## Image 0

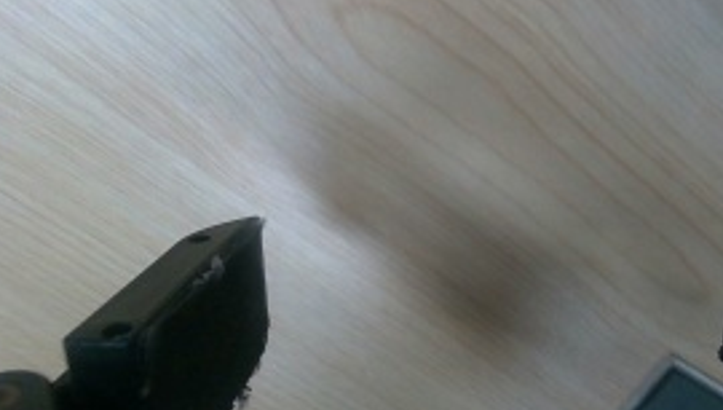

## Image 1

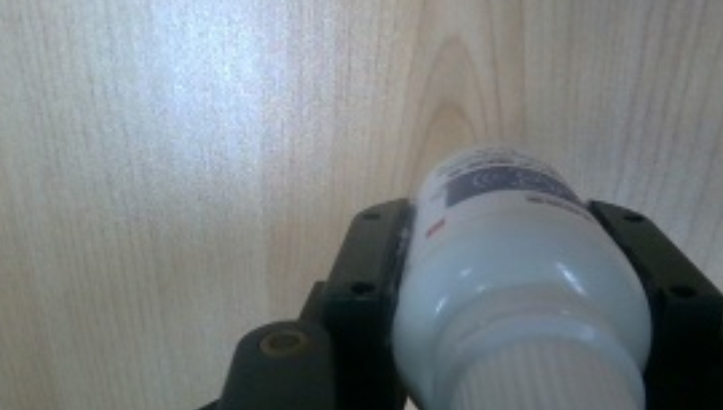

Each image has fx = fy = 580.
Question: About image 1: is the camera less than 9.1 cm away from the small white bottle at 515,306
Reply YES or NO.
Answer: YES

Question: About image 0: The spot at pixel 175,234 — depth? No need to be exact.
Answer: 14 cm

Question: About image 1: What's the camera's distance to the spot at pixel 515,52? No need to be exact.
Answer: 14 cm

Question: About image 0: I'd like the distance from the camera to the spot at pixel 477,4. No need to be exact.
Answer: 12 cm

